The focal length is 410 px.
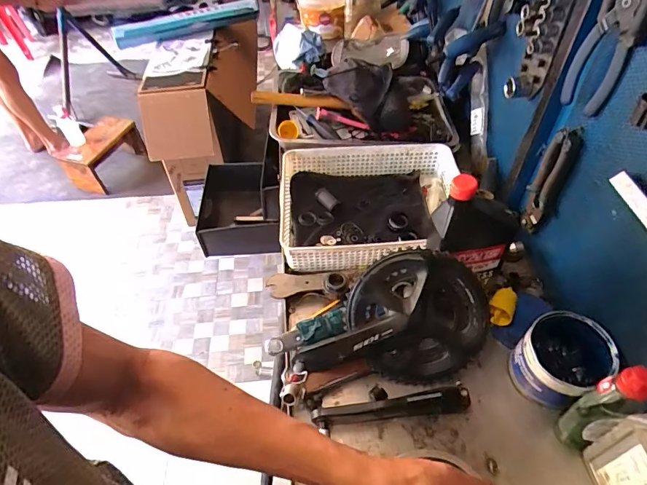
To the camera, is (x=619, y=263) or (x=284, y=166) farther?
(x=284, y=166)

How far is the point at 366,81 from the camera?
857mm

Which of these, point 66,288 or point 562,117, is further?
point 562,117

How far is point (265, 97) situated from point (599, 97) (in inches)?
23.60

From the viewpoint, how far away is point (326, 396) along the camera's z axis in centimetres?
57.7

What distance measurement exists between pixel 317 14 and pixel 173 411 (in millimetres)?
1246

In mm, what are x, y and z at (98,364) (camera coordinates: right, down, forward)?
(-186, 101, 338)

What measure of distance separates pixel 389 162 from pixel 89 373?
0.65m

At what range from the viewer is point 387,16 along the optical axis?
114.6cm

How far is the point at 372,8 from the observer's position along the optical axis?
4.036 ft

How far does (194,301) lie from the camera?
1.71m

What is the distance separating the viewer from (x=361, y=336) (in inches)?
22.05

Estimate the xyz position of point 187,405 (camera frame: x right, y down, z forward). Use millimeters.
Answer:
(-124, 149, 373)

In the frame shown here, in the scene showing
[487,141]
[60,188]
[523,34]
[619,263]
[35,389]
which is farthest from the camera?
[60,188]

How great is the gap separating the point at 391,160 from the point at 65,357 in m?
0.67

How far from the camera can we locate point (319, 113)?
868 mm

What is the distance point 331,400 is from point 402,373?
11.3 cm

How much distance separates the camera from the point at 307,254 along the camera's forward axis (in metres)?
0.68

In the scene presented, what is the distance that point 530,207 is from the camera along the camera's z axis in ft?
2.19

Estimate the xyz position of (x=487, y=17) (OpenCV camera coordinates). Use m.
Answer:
(0.300, -0.412, 0.747)

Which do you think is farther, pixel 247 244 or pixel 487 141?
pixel 247 244

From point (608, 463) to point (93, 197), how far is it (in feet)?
7.47

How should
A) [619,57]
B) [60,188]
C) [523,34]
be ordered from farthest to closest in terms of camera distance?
[60,188] → [523,34] → [619,57]
